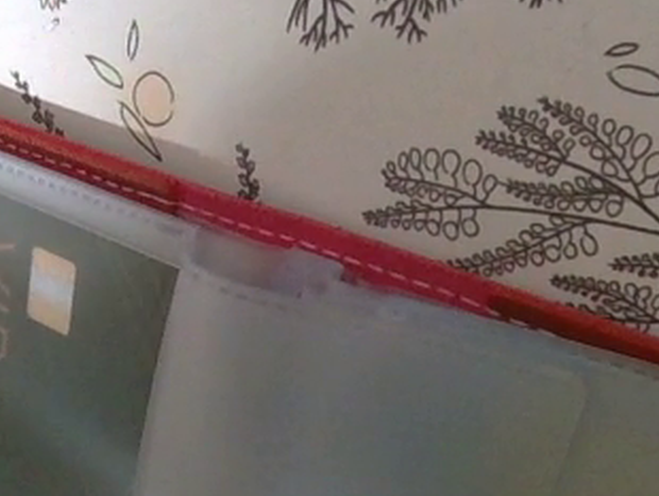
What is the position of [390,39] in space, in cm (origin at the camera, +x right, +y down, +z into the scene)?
(0.7, -2.3, 9.3)

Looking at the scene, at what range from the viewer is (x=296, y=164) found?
102 millimetres

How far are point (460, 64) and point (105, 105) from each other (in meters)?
0.053

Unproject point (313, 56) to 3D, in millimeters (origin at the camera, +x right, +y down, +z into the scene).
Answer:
(-2, -23, 99)

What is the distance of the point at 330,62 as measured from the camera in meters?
0.098

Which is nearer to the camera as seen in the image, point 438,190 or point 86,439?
point 438,190

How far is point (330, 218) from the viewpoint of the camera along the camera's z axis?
10.1 cm

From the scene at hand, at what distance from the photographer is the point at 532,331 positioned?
89 mm

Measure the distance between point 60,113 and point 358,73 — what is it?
50 millimetres

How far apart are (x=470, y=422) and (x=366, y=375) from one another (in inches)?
0.47

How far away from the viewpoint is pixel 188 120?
0.110m

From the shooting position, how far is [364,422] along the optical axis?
0.294ft

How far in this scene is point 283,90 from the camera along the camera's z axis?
10.1 cm

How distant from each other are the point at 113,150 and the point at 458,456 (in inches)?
2.51

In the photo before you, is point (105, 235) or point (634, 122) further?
point (105, 235)

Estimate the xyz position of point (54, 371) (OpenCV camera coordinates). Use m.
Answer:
(-0.040, 0.018, 0.117)

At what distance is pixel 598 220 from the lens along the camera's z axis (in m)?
0.086

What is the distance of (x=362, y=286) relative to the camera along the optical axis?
93 mm

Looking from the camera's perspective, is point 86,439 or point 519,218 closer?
point 519,218

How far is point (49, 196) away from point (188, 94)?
0.024 m
